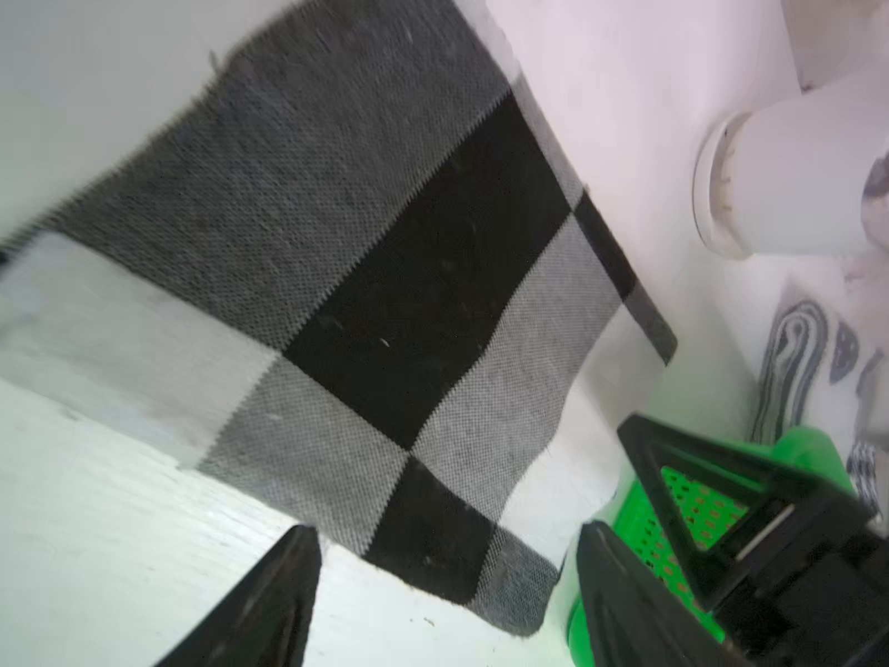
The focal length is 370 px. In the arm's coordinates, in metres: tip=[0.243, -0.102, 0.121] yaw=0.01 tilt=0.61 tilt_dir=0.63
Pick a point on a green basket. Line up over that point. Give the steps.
Green basket: pixel (633, 526)
Spot straight below the gripper: (355, 421)
Gap right in the image ≈ 0.229 m
Gap up in the image ≈ -0.129 m
Image right, in the arm's axes = (cos(yaw), sin(yaw)) = (cos(0.01), sin(0.01)) = (1.000, 0.010)
Image up, in the arm's axes = (-sin(yaw), cos(yaw)) = (-0.010, 1.000)
Move = gap right · image right + gap up · image up = 0.229 · (1.000, 0.010) + (-0.129) · (-0.010, 1.000) = (0.230, -0.127) m
New position = tip + move = (0.243, -0.102) + (0.230, -0.127) = (0.473, -0.229) m
Distance to move = √(0.230² + (-0.127)²) = 0.263 m
Lined up to begin with (within 0.02 m)? 0.263 ≥ 0.02, so no
